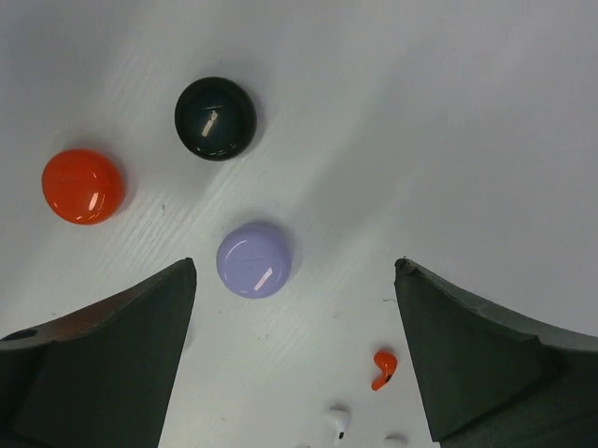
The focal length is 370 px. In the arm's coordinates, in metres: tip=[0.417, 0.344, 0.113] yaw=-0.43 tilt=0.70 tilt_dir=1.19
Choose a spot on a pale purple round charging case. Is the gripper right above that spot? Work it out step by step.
Pale purple round charging case: pixel (254, 257)
Where the gripper would land: (300, 223)
Offset right in the picture ≈ -0.029 m
Offset up in the picture ≈ -0.018 m
Picture right, in the arm's axes = (cos(yaw), sin(yaw)) = (cos(-0.43), sin(-0.43)) = (0.909, -0.417)
Picture up, in the arm's axes = (-sin(yaw), cos(yaw)) = (0.417, 0.909)
Move = offset right × picture right + offset up × picture up = -0.029 × (0.909, -0.417) + (-0.018) × (0.417, 0.909) = (-0.034, -0.004) m
Goal = tip + move = (0.417, 0.344) + (-0.034, -0.004) = (0.383, 0.340) m
Length of the move = √((-0.034)² + (-0.004)²) = 0.034 m
Lined up (within 0.02 m)? 0.034 ≥ 0.02, so no
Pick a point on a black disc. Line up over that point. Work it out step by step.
Black disc: pixel (215, 112)
Where the gripper would land: (300, 223)
Offset right in the picture ≈ -0.050 m
Offset up in the picture ≈ 0.070 m
Picture right, in the arm's axes = (cos(yaw), sin(yaw)) = (cos(-0.43), sin(-0.43)) = (0.909, -0.417)
Picture up, in the arm's axes = (-sin(yaw), cos(yaw)) = (0.417, 0.909)
Move = offset right × picture right + offset up × picture up = -0.050 × (0.909, -0.417) + 0.070 × (0.417, 0.909) = (-0.016, 0.084) m
Goal = tip + move = (0.417, 0.344) + (-0.016, 0.084) = (0.401, 0.428) m
Length of the move = √((-0.016)² + 0.084²) = 0.086 m
Already lined up (within 0.02 m)? 0.086 ≥ 0.02, so no
